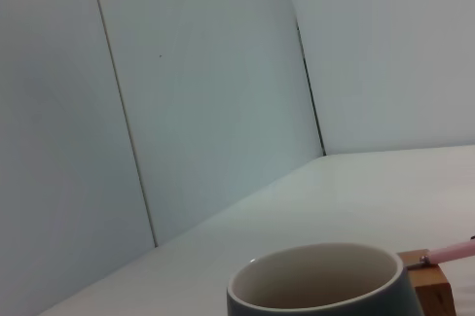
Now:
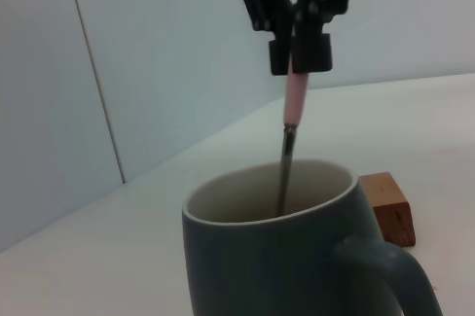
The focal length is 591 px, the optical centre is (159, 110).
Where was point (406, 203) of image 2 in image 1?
[447, 284]
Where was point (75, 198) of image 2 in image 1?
[108, 262]
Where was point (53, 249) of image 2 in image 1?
[86, 314]
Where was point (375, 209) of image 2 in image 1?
[417, 292]
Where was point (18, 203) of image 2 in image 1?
[53, 266]
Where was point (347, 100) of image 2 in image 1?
[380, 168]
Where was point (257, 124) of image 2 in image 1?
[288, 190]
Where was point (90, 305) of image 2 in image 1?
out of view
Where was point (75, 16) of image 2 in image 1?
[114, 81]
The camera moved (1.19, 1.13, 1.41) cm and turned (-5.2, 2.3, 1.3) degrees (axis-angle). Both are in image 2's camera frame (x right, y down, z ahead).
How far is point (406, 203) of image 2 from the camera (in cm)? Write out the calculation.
Match in image 1: (447, 284)
Lens distortion: small
With the camera's turn undone = (447, 284) rotated by (5.2, -2.3, -1.3) degrees = (416, 218)
Disparity in y = 218 - 203 = 15 px
Pixels from centre = 218 - 110 = 108 px
Depth = (focal length * move down - pixels from centre * move ahead) / disparity = (591 * 1.13 - 108 * 1.41) / 15 = (667.83 - 152.28) / 15 = 515.55 / 15 = 34.4 cm
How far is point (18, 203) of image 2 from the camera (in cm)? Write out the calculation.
Match in image 1: (53, 266)
Lens distortion: small
With the camera's turn undone = (53, 266) rotated by (5.2, -2.3, -1.3) degrees = (34, 213)
Disparity in x = 34 - 18 = 16 px
Pixels from centre = 34 - 159 = -125 px
Depth = (focal length * move right - pixels from centre * move ahead) / disparity = (591 * 1.19 - (-125) * 1.41) / 16 = (703.29 - (-176.25)) / 16 = 879.54 / 16 = 55.0 cm
